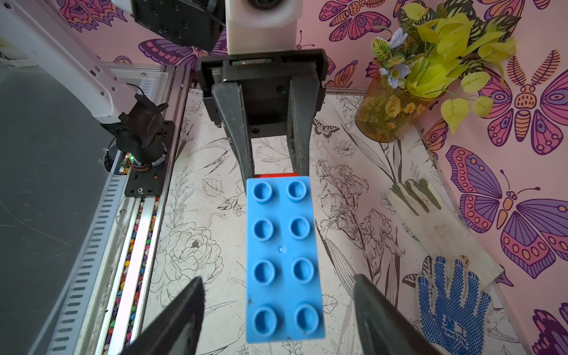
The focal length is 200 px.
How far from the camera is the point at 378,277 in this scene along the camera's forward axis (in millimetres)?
424

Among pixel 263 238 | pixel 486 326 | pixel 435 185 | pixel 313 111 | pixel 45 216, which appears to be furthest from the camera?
pixel 435 185

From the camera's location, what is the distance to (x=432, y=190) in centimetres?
52.9

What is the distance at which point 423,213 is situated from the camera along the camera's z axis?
49.3 centimetres

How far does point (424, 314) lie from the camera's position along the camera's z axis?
0.400m

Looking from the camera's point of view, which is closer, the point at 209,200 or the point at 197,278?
the point at 197,278

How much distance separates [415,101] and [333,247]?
0.373m

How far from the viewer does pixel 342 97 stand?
0.655m

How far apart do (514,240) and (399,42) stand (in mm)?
462

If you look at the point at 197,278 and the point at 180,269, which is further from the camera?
the point at 180,269

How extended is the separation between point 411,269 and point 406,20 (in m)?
0.494

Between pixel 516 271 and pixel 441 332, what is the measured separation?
8.83 inches

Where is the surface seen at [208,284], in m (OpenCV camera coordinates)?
(-0.142, 0.186, 0.375)

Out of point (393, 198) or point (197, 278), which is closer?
point (197, 278)

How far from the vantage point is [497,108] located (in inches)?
18.37

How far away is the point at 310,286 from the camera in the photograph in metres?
0.081

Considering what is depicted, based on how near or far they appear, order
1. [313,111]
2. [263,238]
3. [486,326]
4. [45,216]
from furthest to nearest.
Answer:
1. [486,326]
2. [45,216]
3. [313,111]
4. [263,238]

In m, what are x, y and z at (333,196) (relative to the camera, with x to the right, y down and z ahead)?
(0.119, 0.042, 0.493)

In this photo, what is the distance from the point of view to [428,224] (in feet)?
1.581

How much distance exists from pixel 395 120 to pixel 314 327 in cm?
55.9

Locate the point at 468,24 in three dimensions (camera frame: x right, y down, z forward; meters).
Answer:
(0.355, -0.275, 0.389)

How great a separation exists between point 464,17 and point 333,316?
0.593m

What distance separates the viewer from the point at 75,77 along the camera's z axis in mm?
269
